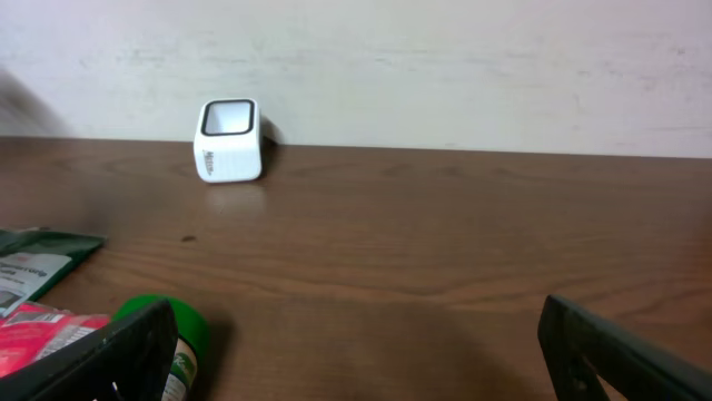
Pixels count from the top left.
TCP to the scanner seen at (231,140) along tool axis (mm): 399
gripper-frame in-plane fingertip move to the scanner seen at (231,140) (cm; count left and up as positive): 16.5, -5.9
